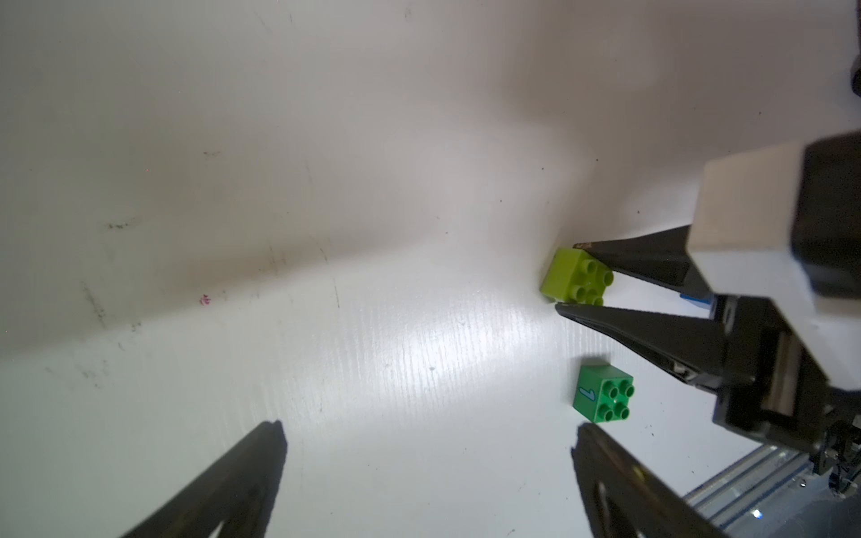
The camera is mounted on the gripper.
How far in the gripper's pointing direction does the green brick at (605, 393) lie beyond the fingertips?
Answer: ~3.4 inches
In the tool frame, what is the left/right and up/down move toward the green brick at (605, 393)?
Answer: right: 4.9 inches, down: 3.1 inches
